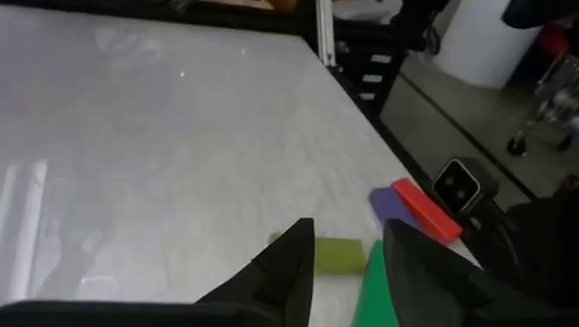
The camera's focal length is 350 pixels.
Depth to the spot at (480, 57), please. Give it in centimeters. 277
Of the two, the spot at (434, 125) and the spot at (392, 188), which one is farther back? spot at (434, 125)
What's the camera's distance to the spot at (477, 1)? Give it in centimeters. 262
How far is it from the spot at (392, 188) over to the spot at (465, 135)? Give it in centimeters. 220
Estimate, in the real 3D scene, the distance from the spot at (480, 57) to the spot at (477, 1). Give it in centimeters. 42
